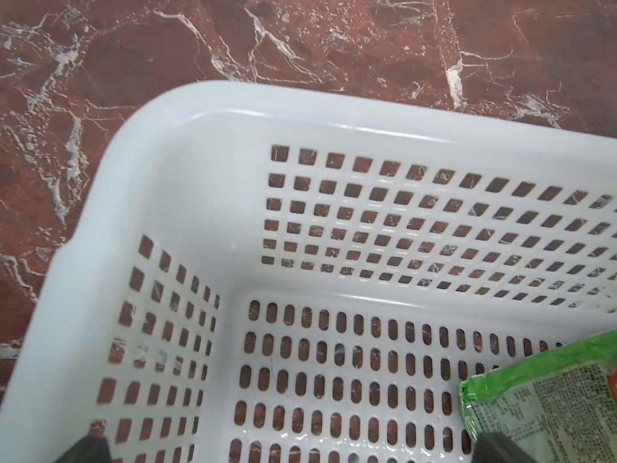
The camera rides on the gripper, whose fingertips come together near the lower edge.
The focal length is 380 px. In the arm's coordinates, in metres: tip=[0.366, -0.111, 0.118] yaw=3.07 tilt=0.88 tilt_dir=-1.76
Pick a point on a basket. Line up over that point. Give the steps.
Basket: pixel (319, 254)
Spot straight below the gripper: (262, 430)
Offset right in the picture ~ 0.025 m
Offset up in the picture ~ 0.074 m
Picture right, in the arm's axes = (cos(yaw), sin(yaw)) = (cos(3.07), sin(3.07)) = (-0.997, 0.072)
Picture up, in the arm's axes = (-sin(yaw), cos(yaw)) = (-0.072, -0.997)
Move = offset right * picture right + offset up * picture up = 0.025 * (-0.997, 0.072) + 0.074 * (-0.072, -0.997) = (-0.030, -0.072) m
Goal = tip + move = (0.366, -0.111) + (-0.030, -0.072) = (0.336, -0.183) m
Length of the move = sqrt((-0.030)**2 + (-0.072)**2) = 0.078 m
Lined up before the move (within 0.02 m)? 0.078 >= 0.02, so no
